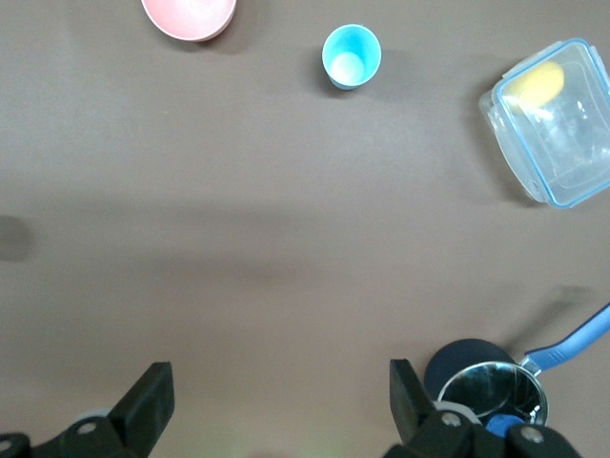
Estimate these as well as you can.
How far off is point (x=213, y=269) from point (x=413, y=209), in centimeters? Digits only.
34.6
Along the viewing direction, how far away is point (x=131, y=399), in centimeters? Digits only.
11.8
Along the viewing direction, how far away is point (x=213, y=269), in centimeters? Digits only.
62.7
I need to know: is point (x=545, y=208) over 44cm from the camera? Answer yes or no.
yes
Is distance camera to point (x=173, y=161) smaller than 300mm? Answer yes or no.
no
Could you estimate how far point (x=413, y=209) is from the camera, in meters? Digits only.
0.594
